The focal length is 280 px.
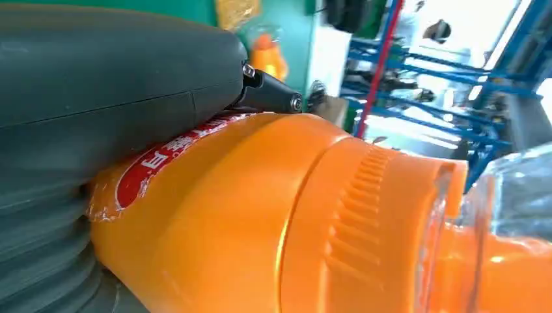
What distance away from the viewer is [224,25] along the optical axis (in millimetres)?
447

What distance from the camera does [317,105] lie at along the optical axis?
1.084 m

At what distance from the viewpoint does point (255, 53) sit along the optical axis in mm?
515

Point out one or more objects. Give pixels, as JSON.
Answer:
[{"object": "bottle", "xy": [260, 215]}]
